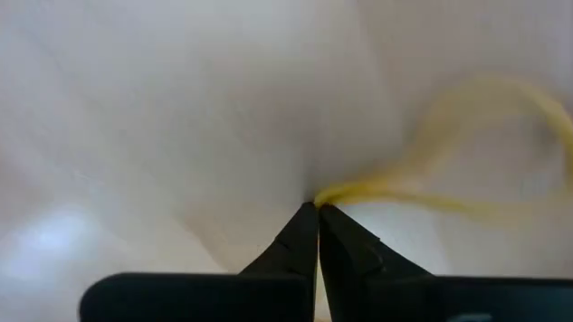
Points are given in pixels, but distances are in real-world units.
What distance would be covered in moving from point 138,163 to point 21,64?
0.154 ft

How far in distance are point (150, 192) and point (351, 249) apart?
0.273 feet

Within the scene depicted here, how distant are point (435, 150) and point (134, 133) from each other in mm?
99

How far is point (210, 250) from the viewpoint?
12.7cm

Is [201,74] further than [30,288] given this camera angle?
No

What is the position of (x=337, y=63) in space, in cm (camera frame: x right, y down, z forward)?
(1.4, -2.6, 8.0)

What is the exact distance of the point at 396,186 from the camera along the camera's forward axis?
0.096m

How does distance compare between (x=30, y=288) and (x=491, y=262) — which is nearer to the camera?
(x=491, y=262)

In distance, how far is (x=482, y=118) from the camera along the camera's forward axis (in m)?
0.081

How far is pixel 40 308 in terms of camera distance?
181 mm

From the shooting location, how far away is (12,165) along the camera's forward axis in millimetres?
120

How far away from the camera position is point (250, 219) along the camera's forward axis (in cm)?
11.4

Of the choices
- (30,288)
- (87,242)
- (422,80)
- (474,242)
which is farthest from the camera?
(30,288)

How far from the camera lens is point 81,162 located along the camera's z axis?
0.370 feet

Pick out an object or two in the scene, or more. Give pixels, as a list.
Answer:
- thin yellow rubber band (467, 117)

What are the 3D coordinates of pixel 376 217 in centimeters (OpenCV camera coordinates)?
(3.2, 2.0, 10.4)

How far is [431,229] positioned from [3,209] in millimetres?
186

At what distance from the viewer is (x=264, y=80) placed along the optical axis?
8.5cm
